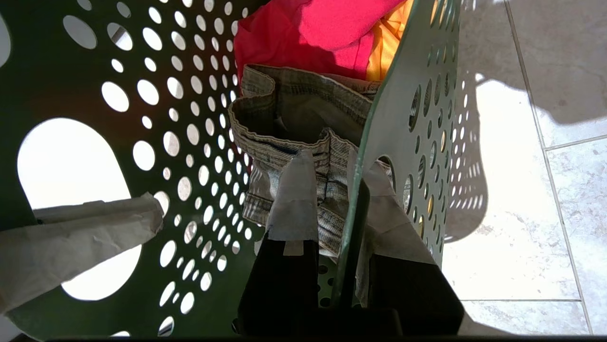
**Question:** So how far away from us is point (491, 105) in this picture?
A) 48.1 centimetres
B) 71.1 centimetres
C) 32.5 centimetres
**Answer:** C

**Question:** Please give distance of point (553, 180) from point (521, 42).
A) 7.9 centimetres
B) 15.1 centimetres
C) 28.6 centimetres
**Answer:** B

**Question:** Estimate, in the real 3D scene, the distance from point (457, 244) to point (483, 210).
A) 6.0 centimetres
B) 3.7 centimetres
**Answer:** A

**Question:** Farther one, point (457, 244) or point (521, 42)?
A) point (457, 244)
B) point (521, 42)
**Answer:** A

**Question:** I want the depth gap: how far behind point (586, 157) is point (509, 285)?
A) 4.9 centimetres
B) 8.4 centimetres
**Answer:** B

**Question:** What's the distance from my viewpoint to point (553, 180)?
A) 32.4 centimetres
B) 12.7 centimetres
C) 51.7 centimetres
D) 20.3 centimetres
**Answer:** A

